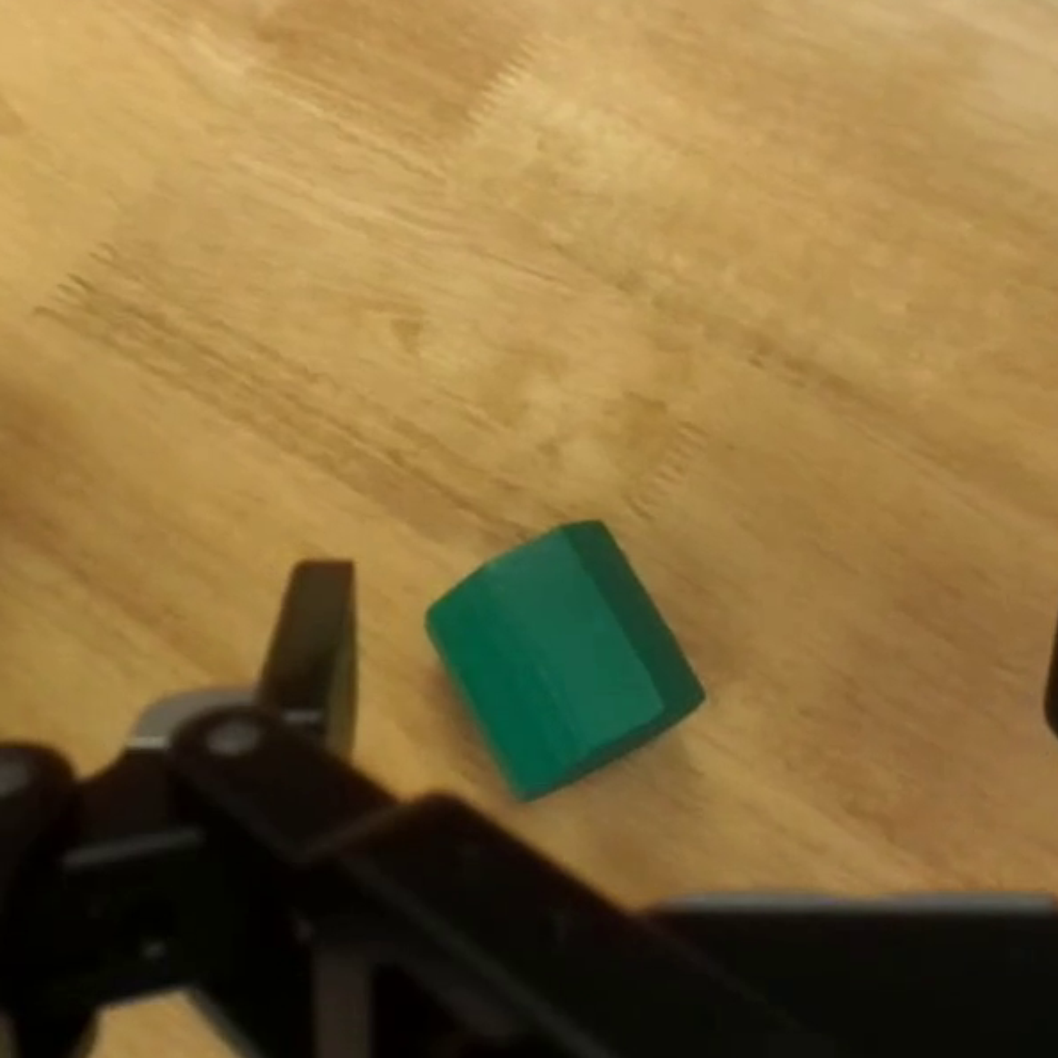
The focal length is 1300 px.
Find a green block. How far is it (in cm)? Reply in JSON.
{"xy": [550, 633], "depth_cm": 22.1}
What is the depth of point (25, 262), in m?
0.29
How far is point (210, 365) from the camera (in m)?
0.28
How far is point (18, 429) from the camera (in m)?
0.27
